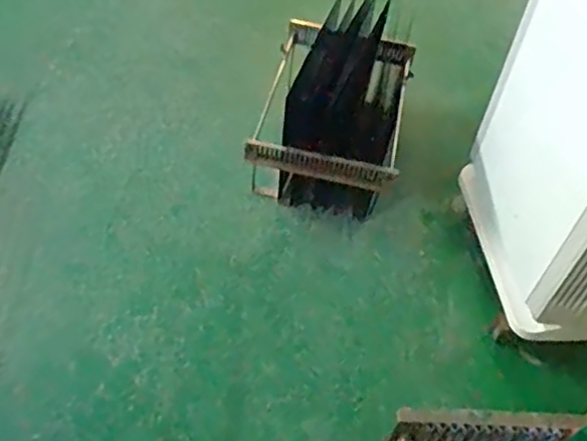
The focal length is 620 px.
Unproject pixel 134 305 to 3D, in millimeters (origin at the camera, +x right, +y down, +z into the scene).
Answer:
(-431, 230, 1681)

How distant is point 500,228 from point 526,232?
7.5cm

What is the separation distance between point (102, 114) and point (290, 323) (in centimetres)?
106.5

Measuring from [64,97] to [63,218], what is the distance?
0.57 metres

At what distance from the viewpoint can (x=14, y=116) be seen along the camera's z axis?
2093 mm

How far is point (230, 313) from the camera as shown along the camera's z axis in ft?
5.49

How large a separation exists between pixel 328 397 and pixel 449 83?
56.96 inches

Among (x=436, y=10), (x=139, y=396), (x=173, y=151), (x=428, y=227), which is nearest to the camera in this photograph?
(x=139, y=396)

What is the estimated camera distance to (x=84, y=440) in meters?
1.43

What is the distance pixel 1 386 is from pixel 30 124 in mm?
960

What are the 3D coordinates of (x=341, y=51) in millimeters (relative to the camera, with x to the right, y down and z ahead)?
(142, -500, 1839)

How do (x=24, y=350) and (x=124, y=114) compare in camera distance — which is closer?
(x=24, y=350)

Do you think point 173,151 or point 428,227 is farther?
point 173,151

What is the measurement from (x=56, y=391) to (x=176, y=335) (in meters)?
0.31

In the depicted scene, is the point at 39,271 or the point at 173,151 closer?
the point at 39,271

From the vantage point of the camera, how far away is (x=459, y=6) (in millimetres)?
2685

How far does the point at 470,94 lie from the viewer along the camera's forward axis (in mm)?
2383

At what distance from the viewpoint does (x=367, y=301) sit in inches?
67.01

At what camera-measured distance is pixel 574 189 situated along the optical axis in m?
1.53

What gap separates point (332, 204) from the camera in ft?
6.28

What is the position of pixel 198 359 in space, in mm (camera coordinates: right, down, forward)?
(-241, 353, 1577)

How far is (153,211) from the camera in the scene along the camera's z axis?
1.93 metres

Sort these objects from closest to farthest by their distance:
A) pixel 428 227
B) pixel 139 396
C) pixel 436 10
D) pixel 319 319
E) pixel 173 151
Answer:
pixel 139 396
pixel 319 319
pixel 428 227
pixel 173 151
pixel 436 10
